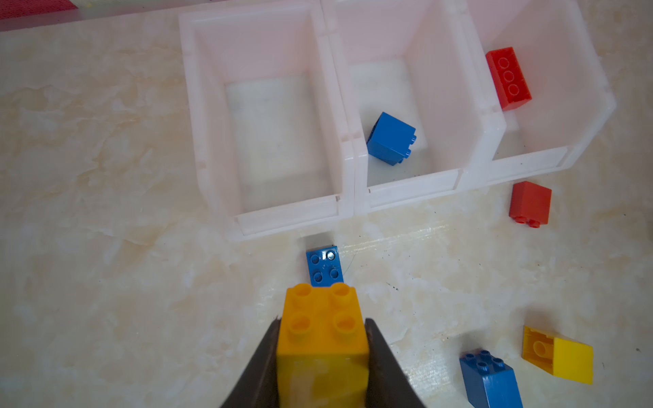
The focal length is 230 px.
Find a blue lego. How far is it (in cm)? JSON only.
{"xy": [488, 376], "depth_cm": 20.8}
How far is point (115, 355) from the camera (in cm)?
21.9
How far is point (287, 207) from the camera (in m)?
0.204
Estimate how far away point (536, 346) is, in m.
0.231
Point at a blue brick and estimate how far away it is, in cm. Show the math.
Position in the image: (325, 269)
Edge pixels: (308, 270), (340, 264)
Span in pixels = √((340 - 308)² + (270 - 264)²) = 33 px
True span ≈ 3.1 cm
Depth = focal length · true span / span in pixels = 230 · 3.1 / 33 = 21.6 cm
